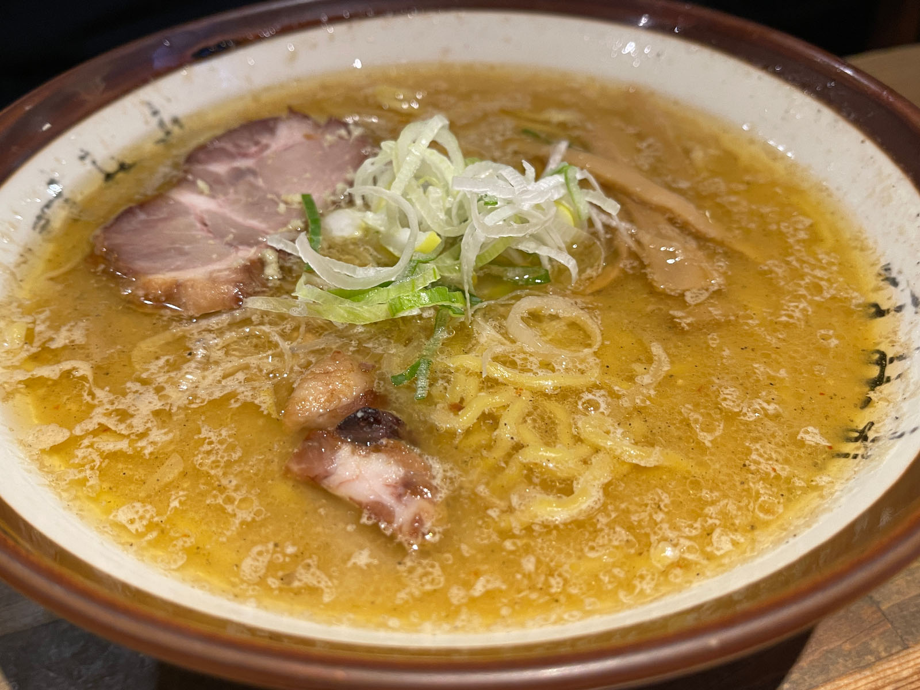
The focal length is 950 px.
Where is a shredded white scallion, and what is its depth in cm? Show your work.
Position in the image: (457, 209)
Edges: (269, 239), (617, 203)
Apparent span = √((617 − 269)² + (239 − 203)²) = 350 px
Physical span ≈ 7.4 cm
Depth = focal length × physical span / apparent span = 950 × 7.4 / 350 = 20.1 cm
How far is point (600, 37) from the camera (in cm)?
25.1
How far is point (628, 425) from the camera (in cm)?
17.4
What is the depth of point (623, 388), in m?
0.180
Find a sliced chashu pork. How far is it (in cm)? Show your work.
Position in the image: (227, 213)
Edges: (122, 286), (345, 126)
Apparent span = √((345 − 122)² + (286 − 126)²) = 274 px
Physical span ≈ 6.1 cm
Depth = focal length × physical span / apparent span = 950 × 6.1 / 274 = 21.1 cm
